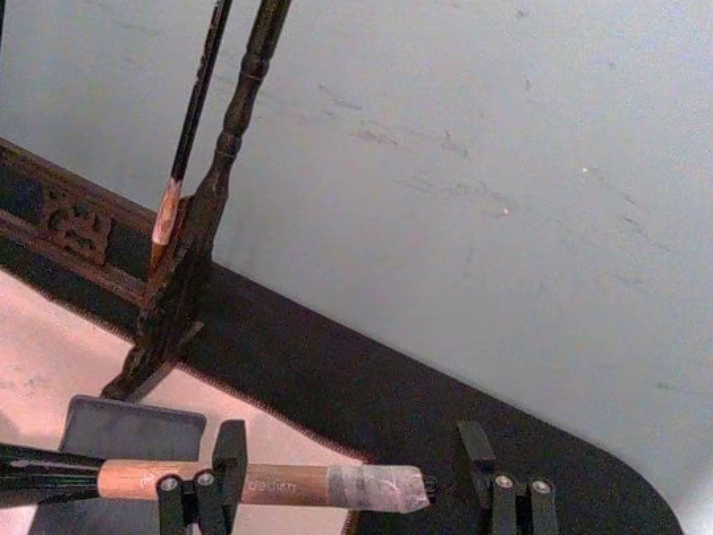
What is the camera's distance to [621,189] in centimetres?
39.7

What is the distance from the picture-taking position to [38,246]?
31.1 cm

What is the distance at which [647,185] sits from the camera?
0.39 meters

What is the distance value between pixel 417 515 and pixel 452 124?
11.01 inches

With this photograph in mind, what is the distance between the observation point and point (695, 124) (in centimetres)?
37.2

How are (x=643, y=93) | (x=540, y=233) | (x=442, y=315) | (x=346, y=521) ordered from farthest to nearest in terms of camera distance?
1. (x=442, y=315)
2. (x=540, y=233)
3. (x=643, y=93)
4. (x=346, y=521)

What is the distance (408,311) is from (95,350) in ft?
0.85

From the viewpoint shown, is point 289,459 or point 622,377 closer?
point 289,459

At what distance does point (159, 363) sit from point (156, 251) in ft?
0.26

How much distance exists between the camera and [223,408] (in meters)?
0.33

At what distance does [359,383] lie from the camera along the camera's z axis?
1.347 feet

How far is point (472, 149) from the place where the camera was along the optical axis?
0.41 metres

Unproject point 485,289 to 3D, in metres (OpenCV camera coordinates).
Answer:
(0.108, 0.019, 0.447)

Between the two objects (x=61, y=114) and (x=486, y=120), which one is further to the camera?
(x=61, y=114)

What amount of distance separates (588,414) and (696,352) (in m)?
0.10

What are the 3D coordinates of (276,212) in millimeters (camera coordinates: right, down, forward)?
(-72, -50, 466)

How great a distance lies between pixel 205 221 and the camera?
0.28m

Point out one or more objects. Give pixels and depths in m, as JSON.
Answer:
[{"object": "brush", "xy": [136, 478], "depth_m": 0.155}]
